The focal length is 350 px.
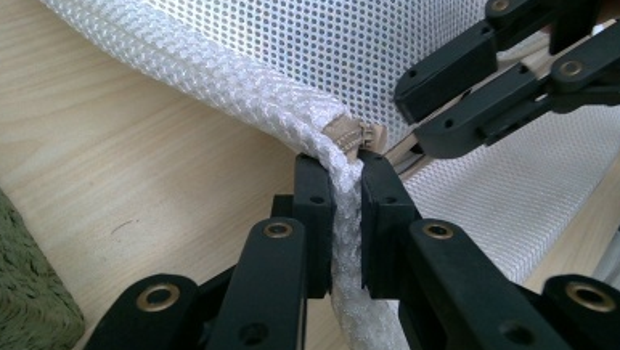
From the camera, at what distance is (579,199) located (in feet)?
0.75

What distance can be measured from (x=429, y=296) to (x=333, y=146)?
0.164 ft

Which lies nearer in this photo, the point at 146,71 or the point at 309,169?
the point at 309,169

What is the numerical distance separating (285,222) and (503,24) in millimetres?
115

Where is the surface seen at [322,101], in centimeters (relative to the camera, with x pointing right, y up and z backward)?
(0.4, 2.3, -10.8)

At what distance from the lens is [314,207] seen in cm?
8.1

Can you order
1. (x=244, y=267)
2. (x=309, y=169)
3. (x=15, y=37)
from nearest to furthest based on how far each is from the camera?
(x=244, y=267) → (x=309, y=169) → (x=15, y=37)

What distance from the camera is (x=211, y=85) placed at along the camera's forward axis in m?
0.13

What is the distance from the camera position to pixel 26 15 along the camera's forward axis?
0.20 metres

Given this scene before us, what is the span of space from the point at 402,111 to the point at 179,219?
0.372 ft

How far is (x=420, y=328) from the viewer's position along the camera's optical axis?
7.1 cm

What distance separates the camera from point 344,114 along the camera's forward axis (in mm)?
106

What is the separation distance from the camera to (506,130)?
0.382 feet

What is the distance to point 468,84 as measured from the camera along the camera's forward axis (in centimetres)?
14.0

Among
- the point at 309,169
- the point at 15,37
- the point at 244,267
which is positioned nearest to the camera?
the point at 244,267

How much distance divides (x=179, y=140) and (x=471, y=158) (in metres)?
0.17

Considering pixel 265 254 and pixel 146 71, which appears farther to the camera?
pixel 146 71

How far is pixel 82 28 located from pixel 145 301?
14.3 cm

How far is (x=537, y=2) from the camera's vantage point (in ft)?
0.40

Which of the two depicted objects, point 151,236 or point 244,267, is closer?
point 244,267

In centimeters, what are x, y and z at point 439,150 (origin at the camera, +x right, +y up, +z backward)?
(4.7, 0.9, -12.7)

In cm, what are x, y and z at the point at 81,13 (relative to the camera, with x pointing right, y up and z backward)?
(-9.5, 6.7, -14.7)

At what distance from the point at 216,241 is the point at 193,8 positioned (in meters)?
0.11
